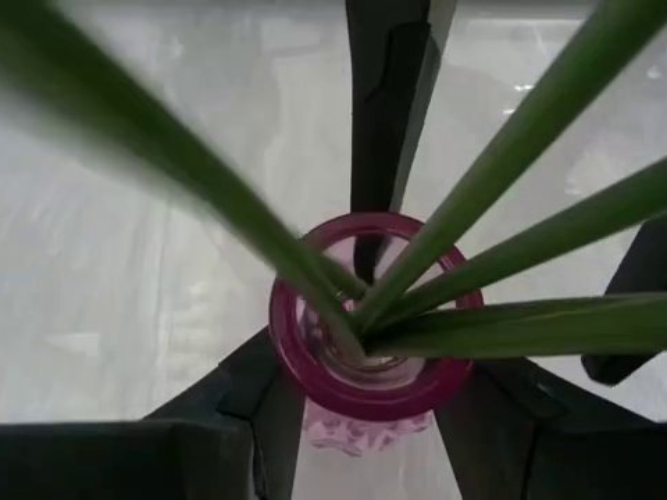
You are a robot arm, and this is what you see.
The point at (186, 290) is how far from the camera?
19.4 cm
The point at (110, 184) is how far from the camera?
22.1 cm
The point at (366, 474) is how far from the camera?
16.2 cm
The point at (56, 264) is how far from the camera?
19.7 cm
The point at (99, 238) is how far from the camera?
20.5 cm
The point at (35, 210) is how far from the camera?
21.0 cm
